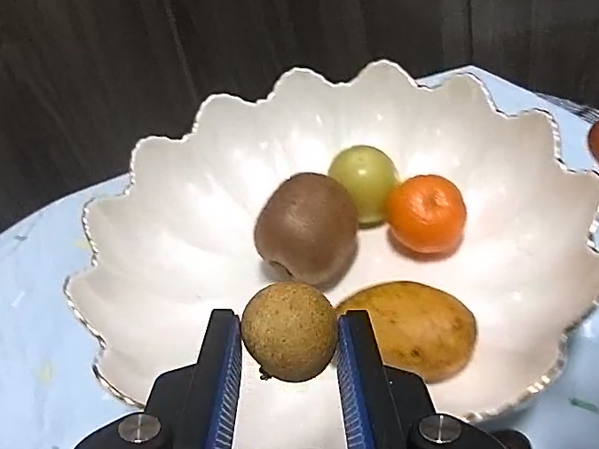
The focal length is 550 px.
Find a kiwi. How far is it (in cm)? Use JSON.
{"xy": [304, 226], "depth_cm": 29.2}
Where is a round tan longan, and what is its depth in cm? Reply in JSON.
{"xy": [288, 332], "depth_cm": 11.4}
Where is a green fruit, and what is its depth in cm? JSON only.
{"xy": [362, 171], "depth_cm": 32.9}
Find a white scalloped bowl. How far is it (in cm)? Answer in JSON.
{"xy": [162, 206], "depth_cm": 34.5}
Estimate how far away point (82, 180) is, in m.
0.613
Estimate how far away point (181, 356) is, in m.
0.278
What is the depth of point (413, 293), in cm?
25.8
